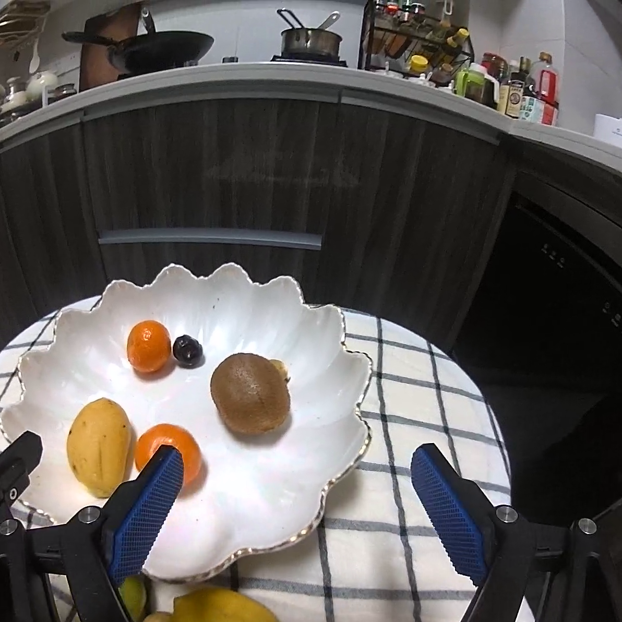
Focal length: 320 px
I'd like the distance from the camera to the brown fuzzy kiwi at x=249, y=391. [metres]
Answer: 0.224 metres
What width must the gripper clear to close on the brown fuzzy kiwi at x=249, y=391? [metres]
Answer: 0.054 metres
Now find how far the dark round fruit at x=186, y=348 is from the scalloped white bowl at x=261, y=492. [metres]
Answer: 0.147 metres
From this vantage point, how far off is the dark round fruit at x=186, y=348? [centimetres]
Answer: 28.4 centimetres
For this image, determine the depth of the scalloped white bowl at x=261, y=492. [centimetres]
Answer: 21.2 centimetres
